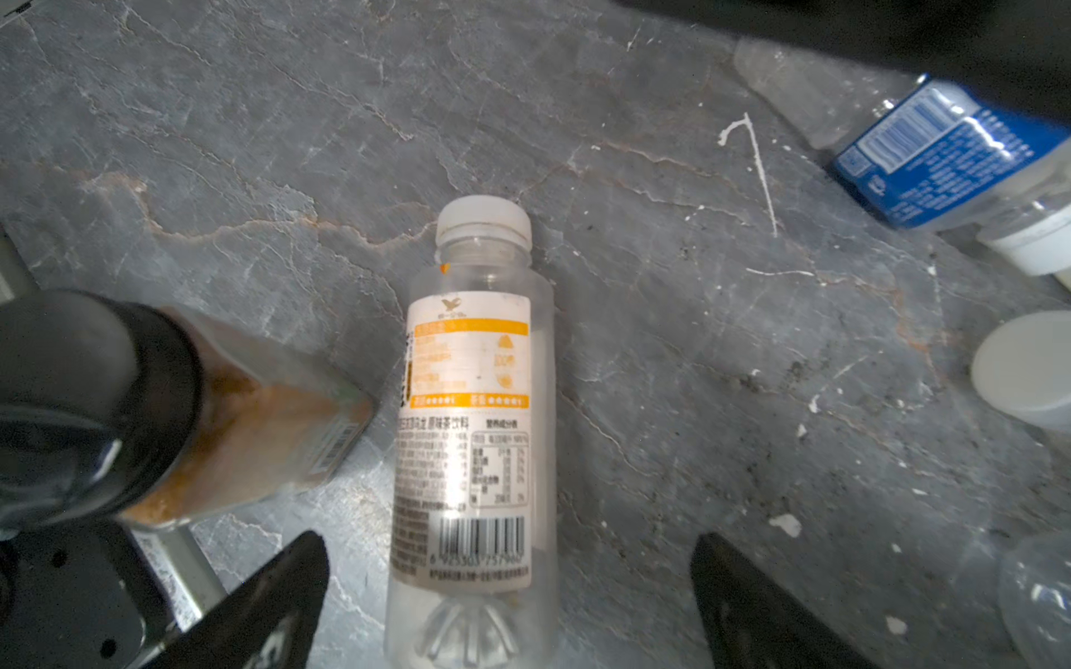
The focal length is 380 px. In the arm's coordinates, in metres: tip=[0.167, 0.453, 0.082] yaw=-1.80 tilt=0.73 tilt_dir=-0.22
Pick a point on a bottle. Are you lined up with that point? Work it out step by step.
Bottle: at (474, 539)
Spot straight below the gripper: (507, 534)
Offset right in the image: about -0.009 m
Offset up in the image: about -0.001 m
Image right, in the arm's axes = (cos(yaw), sin(yaw)) = (cos(-1.80), sin(-1.80)) = (-0.227, -0.974)
Image up, in the arm's axes = (-sin(yaw), cos(yaw)) = (0.974, -0.227)
Move = offset right * image right + offset up * image up = -0.009 * (-0.227, -0.974) + (-0.001) * (0.974, -0.227) = (0.001, 0.009) m
New position = tip + move = (0.167, 0.453) + (0.001, 0.009) = (0.168, 0.462) m
Length of the move = sqrt(0.001^2 + 0.009^2) = 0.009 m
Lined up (within 0.02 m)? 0.009 < 0.02, so yes
